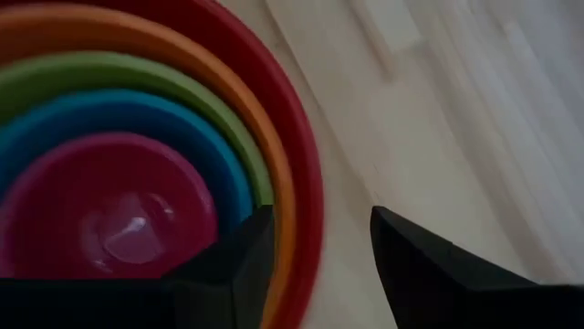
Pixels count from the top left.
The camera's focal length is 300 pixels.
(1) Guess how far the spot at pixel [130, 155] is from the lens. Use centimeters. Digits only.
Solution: 17.4
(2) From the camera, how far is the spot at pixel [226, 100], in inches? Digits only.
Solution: 6.4
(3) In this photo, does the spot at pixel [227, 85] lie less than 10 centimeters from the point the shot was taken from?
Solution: no
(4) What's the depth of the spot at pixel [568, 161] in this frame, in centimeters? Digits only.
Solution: 30.6
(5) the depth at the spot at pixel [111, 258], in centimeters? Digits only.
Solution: 17.3
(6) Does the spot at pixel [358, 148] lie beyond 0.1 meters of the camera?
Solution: yes
